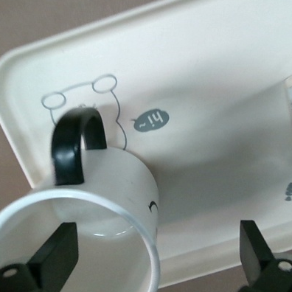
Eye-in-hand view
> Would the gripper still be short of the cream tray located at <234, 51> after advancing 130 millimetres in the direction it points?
no
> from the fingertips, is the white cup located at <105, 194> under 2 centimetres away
no
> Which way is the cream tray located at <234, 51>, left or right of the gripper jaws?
right
